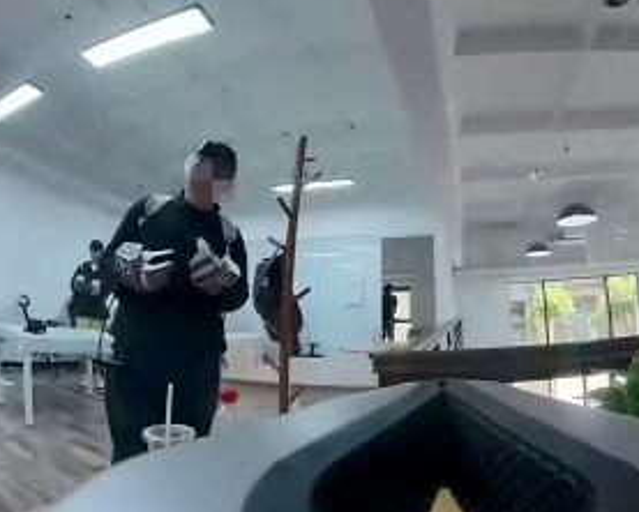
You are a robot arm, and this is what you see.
What's the range from the camera to point [557, 63]?
a: 2.73 metres b: 4.59 metres
-> a: 2.73 metres
Along the camera's depth axis, how much farther is point [580, 151] than point [254, 49]?
a: 1.16 metres b: 0.46 metres c: 0.73 metres d: 1.83 metres
-> c: 0.73 metres
From where this photo was taken, how far away is point [331, 287]?
a: 9.04 metres b: 5.35 metres
-> b: 5.35 metres
From the camera's point of view, is point [273, 8] or point [510, 162] farther away?
a: point [273, 8] b: point [510, 162]
-> b: point [510, 162]
3 metres: is point [626, 243] farther than that from the camera?
a: No b: Yes
-> b: Yes
Measure how far point [254, 49] and point [510, 162] are from each other.
a: 4.07 metres b: 6.59 metres
-> a: 4.07 metres
Judging from the image, how far is point [557, 63] from point [626, 243]?
a: 7.85 metres b: 3.95 metres c: 1.99 metres
-> b: 3.95 metres
Can you measure point [331, 287] to point [580, 151]?
a: 2.03 metres b: 1.38 metres c: 4.41 metres d: 3.00 metres
-> c: 4.41 metres
